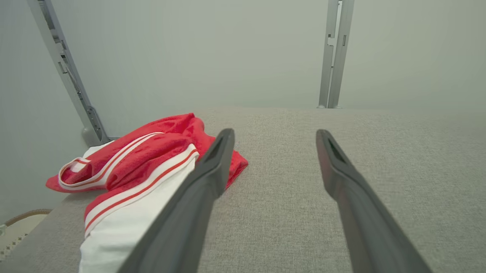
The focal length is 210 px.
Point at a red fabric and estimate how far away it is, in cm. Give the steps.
Pixel: (182, 127)
Endpoints: (73, 192), (203, 125)
Apparent span = sqrt((203 - 73)^2 + (192 - 125)^2) = 146 px
Physical span ≈ 19.6 cm
Depth = focal length * physical span / apparent span = 210 * 19.6 / 146 = 28.2 cm
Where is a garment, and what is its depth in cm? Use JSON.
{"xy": [139, 166], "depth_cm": 21.7}
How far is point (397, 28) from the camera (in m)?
0.662
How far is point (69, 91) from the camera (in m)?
0.614
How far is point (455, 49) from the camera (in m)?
0.675
